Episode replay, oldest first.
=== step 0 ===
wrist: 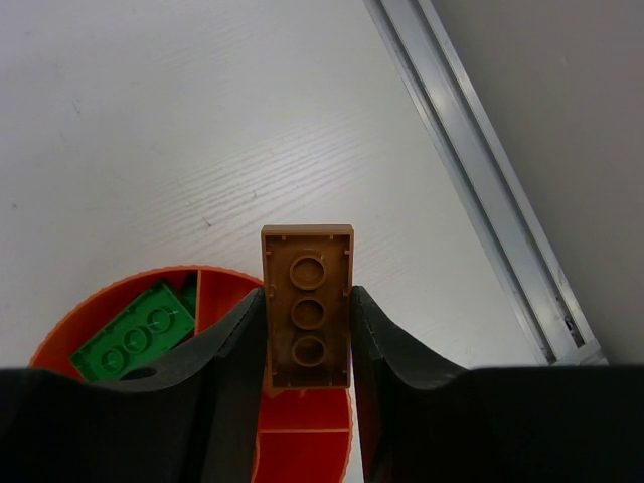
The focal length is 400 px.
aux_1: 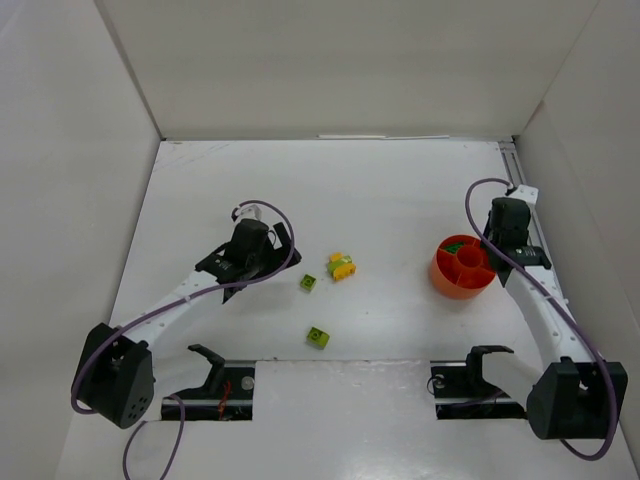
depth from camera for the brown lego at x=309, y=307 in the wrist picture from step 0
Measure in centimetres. 15.0
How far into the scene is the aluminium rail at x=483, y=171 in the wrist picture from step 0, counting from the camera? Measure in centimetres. 32.8
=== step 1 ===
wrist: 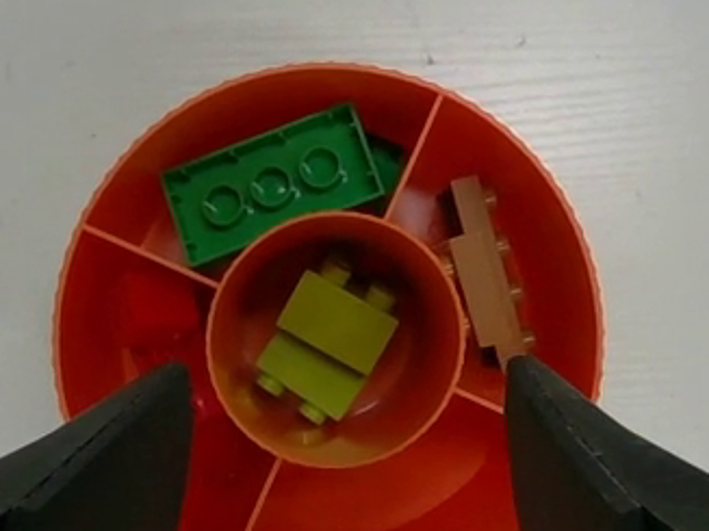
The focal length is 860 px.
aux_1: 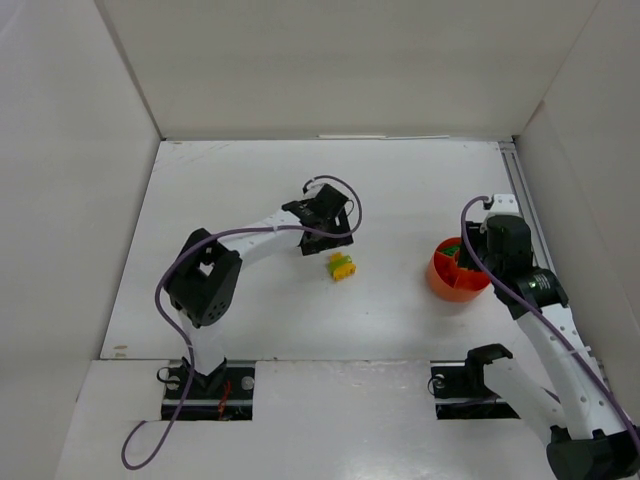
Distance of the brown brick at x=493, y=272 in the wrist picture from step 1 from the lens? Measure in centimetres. 24.6
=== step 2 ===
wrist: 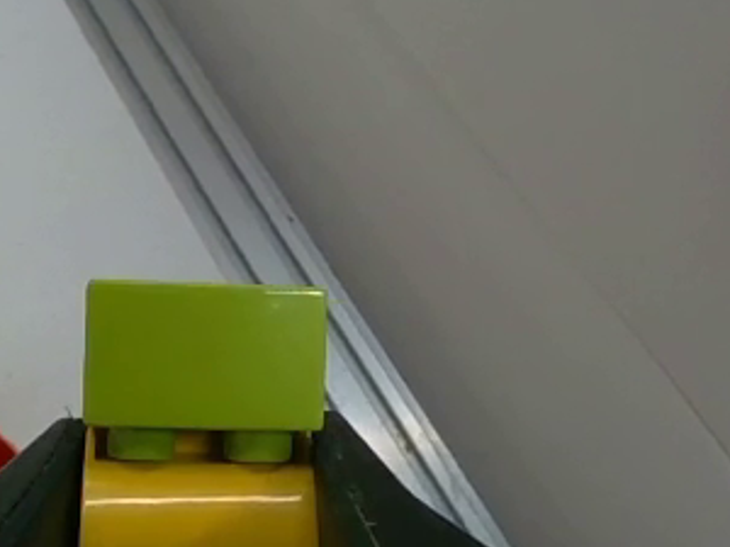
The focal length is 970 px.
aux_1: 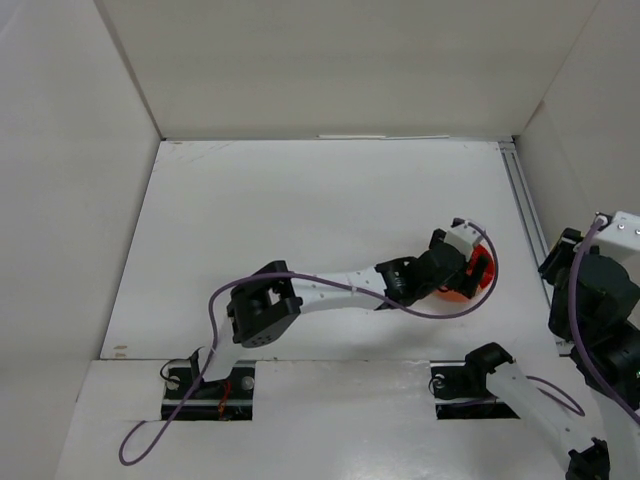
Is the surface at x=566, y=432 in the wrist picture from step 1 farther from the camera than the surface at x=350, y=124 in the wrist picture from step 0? No
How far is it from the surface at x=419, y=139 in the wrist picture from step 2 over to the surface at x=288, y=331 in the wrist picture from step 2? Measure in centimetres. 40.8
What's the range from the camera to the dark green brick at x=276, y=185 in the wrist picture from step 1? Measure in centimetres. 26.6
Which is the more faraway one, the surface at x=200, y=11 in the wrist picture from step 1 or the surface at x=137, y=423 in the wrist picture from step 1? surface at x=200, y=11 in the wrist picture from step 1
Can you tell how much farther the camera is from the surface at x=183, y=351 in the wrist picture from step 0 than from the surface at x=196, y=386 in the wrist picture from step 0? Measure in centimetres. 2.1
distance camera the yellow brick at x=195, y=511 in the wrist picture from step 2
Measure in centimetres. 12.5
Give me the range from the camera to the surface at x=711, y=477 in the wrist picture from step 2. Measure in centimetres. 42.9
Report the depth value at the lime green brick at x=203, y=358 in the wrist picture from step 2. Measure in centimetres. 12.9
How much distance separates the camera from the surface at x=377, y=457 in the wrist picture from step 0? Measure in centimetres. 7.8
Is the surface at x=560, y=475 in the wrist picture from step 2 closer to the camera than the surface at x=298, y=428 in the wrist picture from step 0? No
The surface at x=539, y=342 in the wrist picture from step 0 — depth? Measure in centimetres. 33.0
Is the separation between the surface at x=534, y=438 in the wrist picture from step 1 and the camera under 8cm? No
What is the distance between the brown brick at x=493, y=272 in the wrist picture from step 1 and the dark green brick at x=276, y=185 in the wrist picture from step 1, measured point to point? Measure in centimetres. 7.2
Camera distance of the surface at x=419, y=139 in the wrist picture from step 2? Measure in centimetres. 52.9
